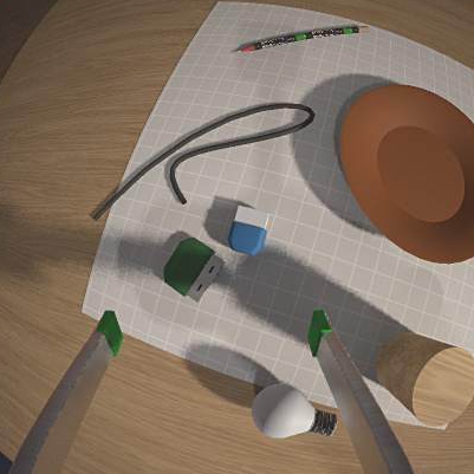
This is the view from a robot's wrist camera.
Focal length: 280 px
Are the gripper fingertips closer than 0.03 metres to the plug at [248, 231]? No
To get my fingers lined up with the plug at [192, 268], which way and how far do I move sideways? Left: 0.017 metres
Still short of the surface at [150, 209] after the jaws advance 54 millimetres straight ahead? Yes
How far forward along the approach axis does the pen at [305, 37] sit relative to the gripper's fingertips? 0.175 metres
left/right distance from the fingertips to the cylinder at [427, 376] Right: 0.111 metres
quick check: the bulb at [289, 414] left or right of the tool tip Right
